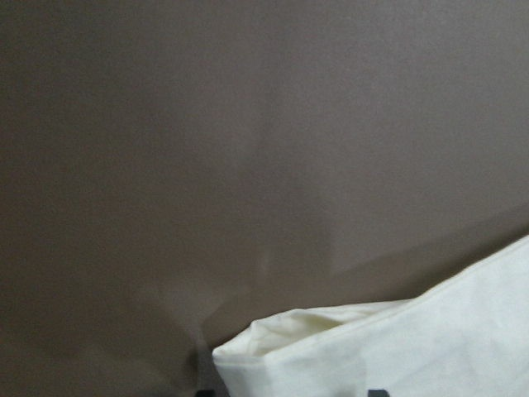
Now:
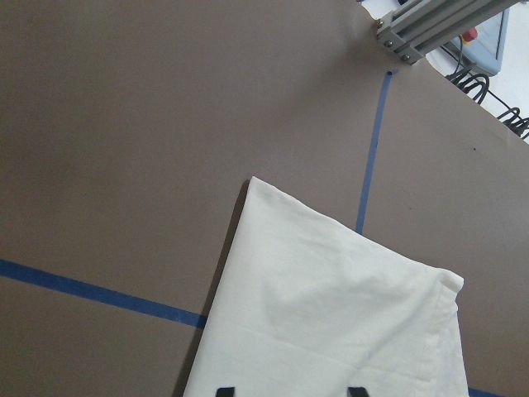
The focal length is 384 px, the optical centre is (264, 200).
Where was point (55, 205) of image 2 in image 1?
out of view
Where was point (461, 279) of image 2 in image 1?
out of view
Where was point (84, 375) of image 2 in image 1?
out of view
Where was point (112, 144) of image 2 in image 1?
out of view
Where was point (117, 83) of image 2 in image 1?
out of view
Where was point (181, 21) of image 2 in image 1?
out of view
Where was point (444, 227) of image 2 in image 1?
out of view
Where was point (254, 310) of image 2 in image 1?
out of view
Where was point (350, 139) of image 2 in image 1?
out of view
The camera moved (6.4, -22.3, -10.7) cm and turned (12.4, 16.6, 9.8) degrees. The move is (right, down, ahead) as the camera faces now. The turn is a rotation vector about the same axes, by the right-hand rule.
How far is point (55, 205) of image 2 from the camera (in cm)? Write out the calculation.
Match in image 1: out of view, so can't triangulate
Estimated depth ≈ 27.5 cm
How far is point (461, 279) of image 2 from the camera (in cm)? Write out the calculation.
Match in image 1: out of view, so can't triangulate
Estimated depth ≈ 49.1 cm
